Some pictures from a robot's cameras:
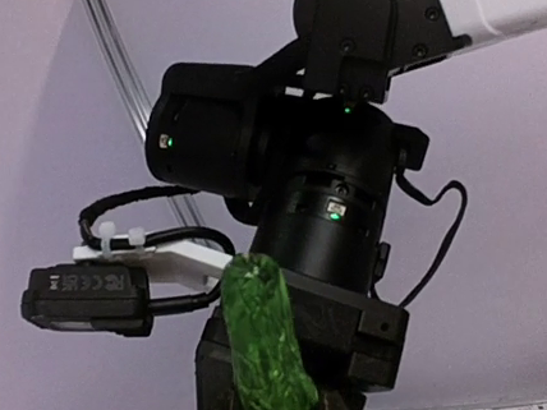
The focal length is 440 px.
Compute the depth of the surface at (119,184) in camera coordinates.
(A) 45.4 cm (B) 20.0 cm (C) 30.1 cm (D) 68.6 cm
D
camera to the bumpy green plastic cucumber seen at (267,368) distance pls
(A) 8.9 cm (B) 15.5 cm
A
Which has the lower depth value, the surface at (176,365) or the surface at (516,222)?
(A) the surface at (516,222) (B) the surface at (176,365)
A
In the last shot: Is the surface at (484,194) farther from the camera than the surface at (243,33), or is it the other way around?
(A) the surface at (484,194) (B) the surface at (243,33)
B
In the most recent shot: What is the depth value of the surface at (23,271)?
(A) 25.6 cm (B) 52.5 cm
B
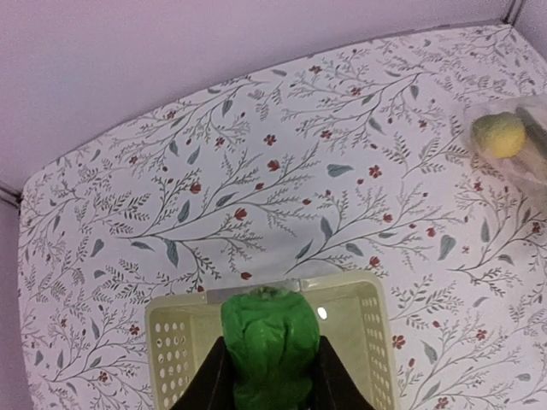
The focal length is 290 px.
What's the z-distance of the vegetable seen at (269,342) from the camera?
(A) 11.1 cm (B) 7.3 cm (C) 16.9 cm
B
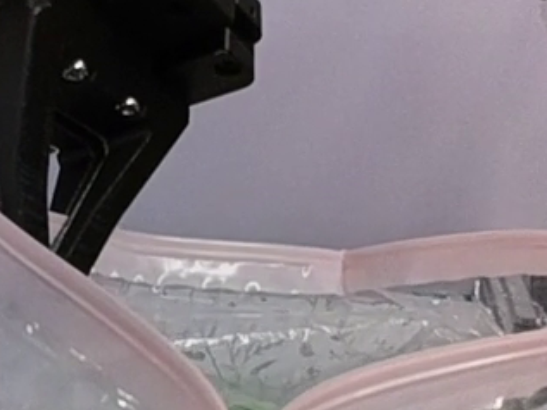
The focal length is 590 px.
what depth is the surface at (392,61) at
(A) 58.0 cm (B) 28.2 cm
A
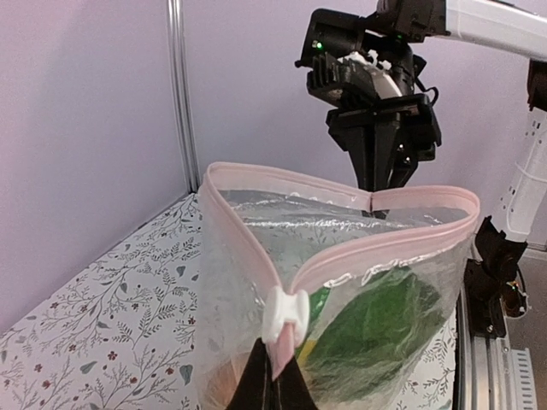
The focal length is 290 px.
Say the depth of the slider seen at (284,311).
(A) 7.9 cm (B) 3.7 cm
A
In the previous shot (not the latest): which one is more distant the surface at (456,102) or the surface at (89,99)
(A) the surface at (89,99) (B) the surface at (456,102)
B
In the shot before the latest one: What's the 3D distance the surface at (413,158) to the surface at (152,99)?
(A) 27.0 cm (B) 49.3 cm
B
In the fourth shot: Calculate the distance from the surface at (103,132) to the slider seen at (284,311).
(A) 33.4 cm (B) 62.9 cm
B
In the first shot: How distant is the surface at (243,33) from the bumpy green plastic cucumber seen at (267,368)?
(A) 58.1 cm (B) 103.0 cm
A
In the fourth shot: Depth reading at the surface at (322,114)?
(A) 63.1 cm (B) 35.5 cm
A
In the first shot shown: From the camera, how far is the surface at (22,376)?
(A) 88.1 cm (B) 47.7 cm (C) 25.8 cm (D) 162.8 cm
B
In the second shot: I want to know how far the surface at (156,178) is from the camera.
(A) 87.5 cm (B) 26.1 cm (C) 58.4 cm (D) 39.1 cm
D
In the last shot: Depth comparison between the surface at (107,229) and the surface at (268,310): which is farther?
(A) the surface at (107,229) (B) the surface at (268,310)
A
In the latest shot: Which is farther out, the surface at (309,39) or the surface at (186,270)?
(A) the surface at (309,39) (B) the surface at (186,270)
B
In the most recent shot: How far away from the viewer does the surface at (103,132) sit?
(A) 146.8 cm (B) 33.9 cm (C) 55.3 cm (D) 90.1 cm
C
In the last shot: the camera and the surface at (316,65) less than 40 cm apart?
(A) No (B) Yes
B
